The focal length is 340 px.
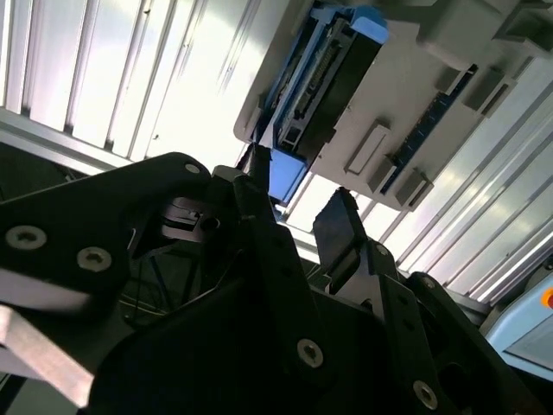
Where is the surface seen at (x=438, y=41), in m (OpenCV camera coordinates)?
(0.080, -0.080, 0.165)

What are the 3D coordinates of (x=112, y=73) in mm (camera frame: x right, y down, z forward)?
(-147, -120, 309)

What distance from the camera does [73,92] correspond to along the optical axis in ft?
1.04

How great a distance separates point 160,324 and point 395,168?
11.87 inches

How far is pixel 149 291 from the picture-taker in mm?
1376

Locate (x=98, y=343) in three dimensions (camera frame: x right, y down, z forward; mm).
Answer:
(-32, 25, 61)

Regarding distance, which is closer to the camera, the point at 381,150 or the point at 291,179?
the point at 291,179

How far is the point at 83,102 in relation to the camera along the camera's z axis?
12.66 inches

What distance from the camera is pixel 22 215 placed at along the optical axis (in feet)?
0.22

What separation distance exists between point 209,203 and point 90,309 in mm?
49

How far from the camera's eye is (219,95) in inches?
12.61

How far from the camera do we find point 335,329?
81mm

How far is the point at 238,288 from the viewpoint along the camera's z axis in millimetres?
81

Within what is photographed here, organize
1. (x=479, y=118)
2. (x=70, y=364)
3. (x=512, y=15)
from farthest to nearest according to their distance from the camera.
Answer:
(x=479, y=118) → (x=512, y=15) → (x=70, y=364)

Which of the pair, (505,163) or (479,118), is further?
(505,163)

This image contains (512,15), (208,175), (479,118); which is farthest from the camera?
(479,118)

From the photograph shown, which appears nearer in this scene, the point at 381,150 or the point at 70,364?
the point at 70,364

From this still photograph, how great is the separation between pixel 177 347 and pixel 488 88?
33.7cm

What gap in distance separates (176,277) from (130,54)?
4.097ft

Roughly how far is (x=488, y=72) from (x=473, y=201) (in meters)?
0.14

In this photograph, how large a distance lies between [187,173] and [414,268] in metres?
0.40

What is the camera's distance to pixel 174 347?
0.06 metres

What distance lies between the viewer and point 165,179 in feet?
0.31
